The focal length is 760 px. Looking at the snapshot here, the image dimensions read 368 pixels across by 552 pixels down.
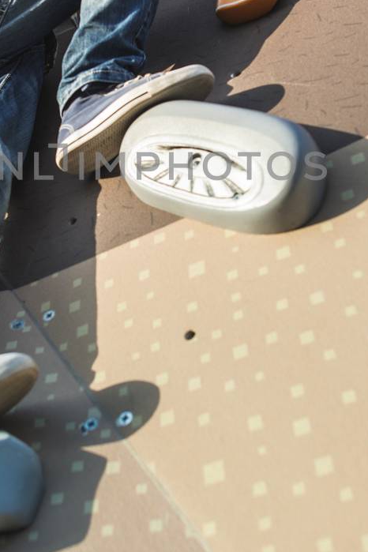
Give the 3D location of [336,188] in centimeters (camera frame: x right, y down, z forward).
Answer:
(23, -13, 115)

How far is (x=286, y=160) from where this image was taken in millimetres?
1052

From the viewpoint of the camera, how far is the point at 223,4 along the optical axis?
1555mm

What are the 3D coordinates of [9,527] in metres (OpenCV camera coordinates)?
(-0.21, 0.29, 0.94)

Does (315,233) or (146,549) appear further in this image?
(315,233)

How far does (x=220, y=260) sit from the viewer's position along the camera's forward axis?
1.14 meters

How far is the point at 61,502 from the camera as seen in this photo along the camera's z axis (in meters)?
0.97

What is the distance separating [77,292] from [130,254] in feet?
0.34

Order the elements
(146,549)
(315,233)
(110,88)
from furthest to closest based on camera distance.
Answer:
(110,88), (315,233), (146,549)

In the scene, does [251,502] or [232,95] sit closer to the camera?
[251,502]

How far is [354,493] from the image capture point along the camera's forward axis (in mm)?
877

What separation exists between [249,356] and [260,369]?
26 millimetres

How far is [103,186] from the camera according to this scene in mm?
1363

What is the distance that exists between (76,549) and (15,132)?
0.78 metres

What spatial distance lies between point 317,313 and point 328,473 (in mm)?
213

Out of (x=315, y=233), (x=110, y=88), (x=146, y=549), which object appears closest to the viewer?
(x=146, y=549)

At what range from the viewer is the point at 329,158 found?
1.19 meters

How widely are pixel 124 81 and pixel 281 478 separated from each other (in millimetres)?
739

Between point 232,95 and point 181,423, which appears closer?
point 181,423

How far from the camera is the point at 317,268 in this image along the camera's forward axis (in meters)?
1.07

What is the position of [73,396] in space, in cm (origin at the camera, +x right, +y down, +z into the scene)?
(-15, 16, 109)

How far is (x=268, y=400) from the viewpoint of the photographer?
0.98 m

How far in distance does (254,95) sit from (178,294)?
0.45 m
